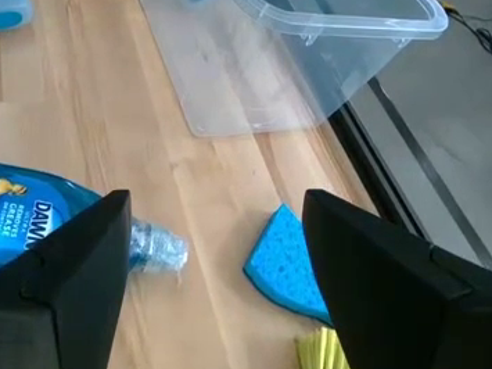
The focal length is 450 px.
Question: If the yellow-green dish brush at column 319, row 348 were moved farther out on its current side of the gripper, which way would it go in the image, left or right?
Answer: right

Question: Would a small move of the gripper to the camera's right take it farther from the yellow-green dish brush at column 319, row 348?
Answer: no

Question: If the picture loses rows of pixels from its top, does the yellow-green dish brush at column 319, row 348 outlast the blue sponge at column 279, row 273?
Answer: yes

